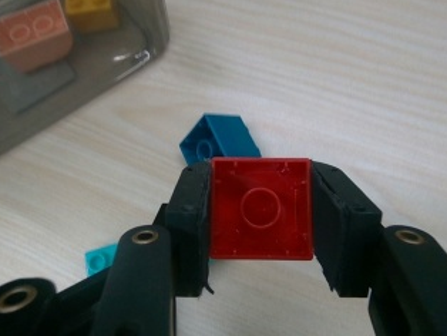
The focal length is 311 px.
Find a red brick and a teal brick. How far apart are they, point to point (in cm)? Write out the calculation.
Red brick: at (259, 208), depth ≈ 9.3 cm
Teal brick: at (101, 258), depth ≈ 15.8 cm
Offset in the image plane ≈ 8.3 cm
Depth offset = 15.8 - 9.3 = 6.5 cm
Straight-line distance = sqrt(offset in the image plane^2 + depth offset^2) = sqrt(8.3^2 + 6.5^2) = 10.5 cm
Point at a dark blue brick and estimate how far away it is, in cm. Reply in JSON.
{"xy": [219, 137], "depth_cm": 17.0}
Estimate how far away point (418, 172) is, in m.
0.188
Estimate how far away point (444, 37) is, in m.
0.221
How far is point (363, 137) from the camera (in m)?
0.198
